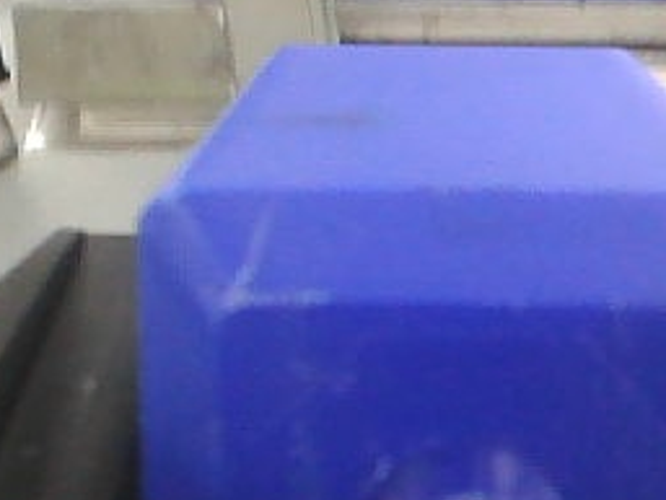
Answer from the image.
Which object, pixel (115, 107) or pixel (636, 133), has more distance to the camera?
[a] pixel (636, 133)
[b] pixel (115, 107)

b

What distance is there between pixel (636, 133) and pixel (115, 107)?
[a] 0.31 meters
[b] 0.72 meters
[c] 0.47 meters

b

How far is pixel (467, 22) from where the picture was taken?
[a] 0.78 meters
[b] 1.24 meters

a

Which of pixel (390, 480) and pixel (426, 81) is at the front, depth-wise?
[a] pixel (390, 480)
[b] pixel (426, 81)

a

Camera distance of pixel (625, 164)?
[a] 0.14 meters
[b] 0.08 meters

b

